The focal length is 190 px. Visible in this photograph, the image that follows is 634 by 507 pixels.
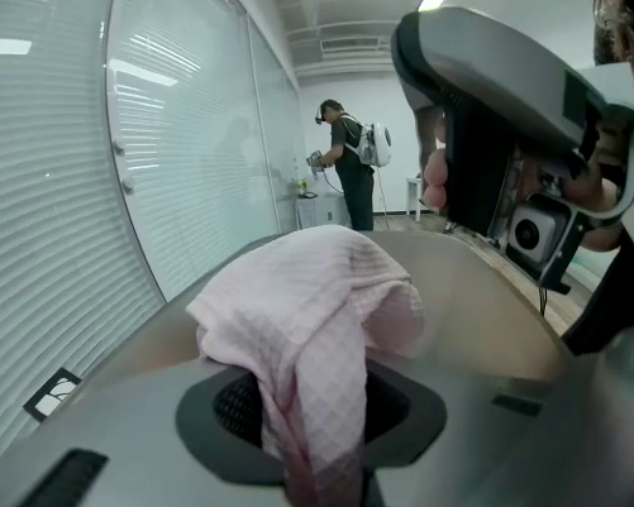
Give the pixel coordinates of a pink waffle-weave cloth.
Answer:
(314, 312)

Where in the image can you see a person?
(348,167)

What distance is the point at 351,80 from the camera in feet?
9.189

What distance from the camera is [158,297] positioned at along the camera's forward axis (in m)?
0.434

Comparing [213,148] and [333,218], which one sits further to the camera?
[333,218]

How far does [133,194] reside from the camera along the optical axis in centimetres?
34.5

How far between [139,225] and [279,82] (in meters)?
2.176

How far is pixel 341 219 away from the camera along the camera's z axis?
84.78 inches

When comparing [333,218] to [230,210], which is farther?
[333,218]

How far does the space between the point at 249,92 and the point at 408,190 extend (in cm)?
339.1

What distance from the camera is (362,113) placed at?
3043 millimetres

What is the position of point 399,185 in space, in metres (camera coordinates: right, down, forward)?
(1.643, -1.355, 3.531)

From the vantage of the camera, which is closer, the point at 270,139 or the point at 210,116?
the point at 210,116

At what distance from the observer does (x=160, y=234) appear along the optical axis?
1.473ft

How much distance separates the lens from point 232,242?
85.3 centimetres

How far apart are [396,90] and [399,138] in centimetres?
96.5

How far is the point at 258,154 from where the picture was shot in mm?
1166

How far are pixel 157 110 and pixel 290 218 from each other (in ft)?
5.102

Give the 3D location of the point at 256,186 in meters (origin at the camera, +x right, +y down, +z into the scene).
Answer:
(-0.382, -0.426, 1.133)
